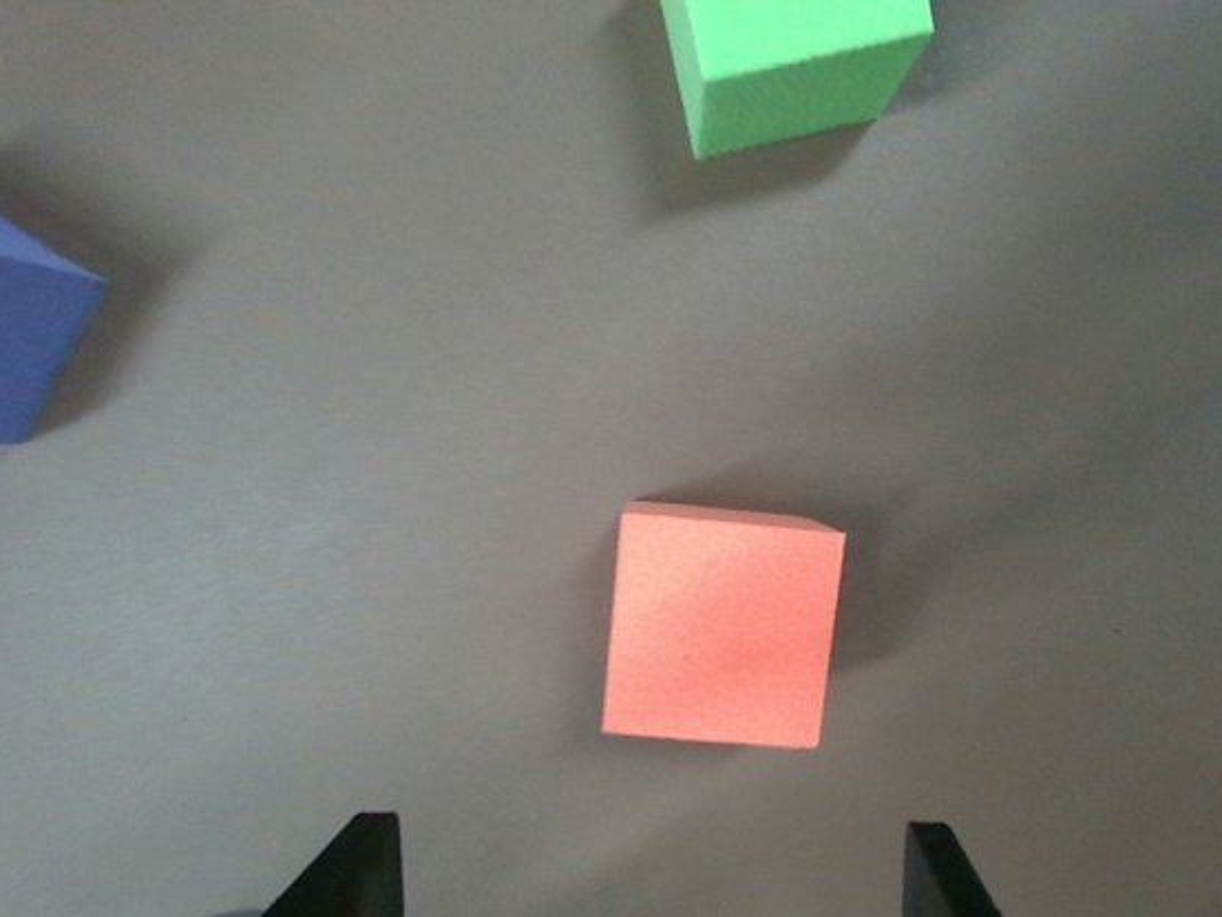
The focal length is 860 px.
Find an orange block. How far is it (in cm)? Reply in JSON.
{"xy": [723, 626], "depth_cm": 22.6}
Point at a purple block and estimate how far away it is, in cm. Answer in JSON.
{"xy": [27, 321], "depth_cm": 24.5}
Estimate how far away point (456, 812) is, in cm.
29.2
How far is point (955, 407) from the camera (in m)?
0.283
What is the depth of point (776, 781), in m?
0.296
